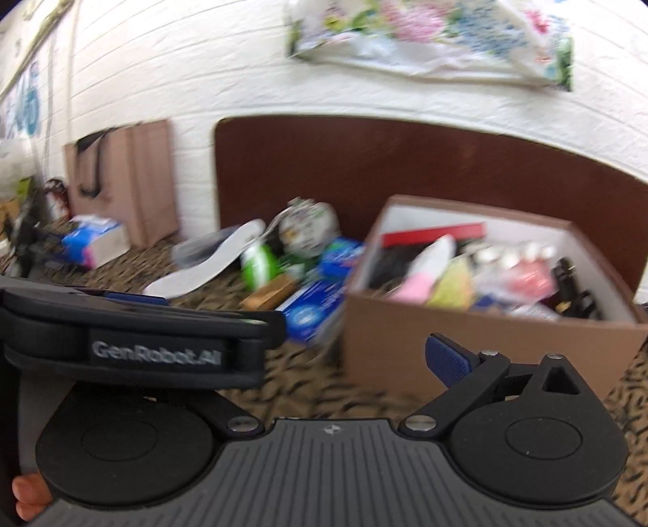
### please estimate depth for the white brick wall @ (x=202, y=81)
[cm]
48 cm

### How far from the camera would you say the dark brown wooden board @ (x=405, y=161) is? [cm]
43 cm

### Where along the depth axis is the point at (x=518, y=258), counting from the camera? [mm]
291 mm

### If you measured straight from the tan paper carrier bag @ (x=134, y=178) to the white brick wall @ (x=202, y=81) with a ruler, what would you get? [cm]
23 cm

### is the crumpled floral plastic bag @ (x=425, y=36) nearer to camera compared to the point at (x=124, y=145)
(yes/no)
yes

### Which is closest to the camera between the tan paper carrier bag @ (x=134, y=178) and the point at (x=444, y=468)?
the point at (x=444, y=468)

